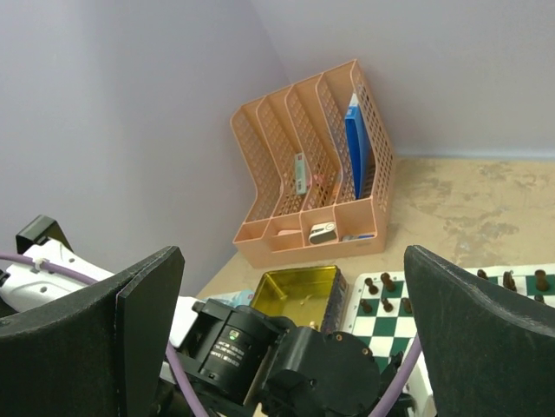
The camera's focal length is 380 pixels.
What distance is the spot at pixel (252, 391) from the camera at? The range from the camera to the spot at pixel (252, 391) is 30.5 cm.
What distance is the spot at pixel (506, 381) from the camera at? The range from the camera to the spot at pixel (506, 381) is 7.4 cm.
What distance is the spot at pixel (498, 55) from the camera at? The range from the camera to the spot at pixel (498, 55) is 64.3 cm.
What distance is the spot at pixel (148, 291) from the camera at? The range from the camera to the spot at pixel (148, 291) is 11.7 cm.
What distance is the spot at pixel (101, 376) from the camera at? The range from the camera to the spot at pixel (101, 376) is 8.9 cm.
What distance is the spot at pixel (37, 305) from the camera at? The range from the camera to the spot at pixel (37, 305) is 32.9 cm.
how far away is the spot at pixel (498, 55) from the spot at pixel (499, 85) In the real scene, the spot at pixel (499, 85) and the spot at pixel (498, 55) are separated by 5.9 cm, point to point.
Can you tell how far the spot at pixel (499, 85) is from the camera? From where the picture was taken, the spot at pixel (499, 85) is about 67.8 cm away.
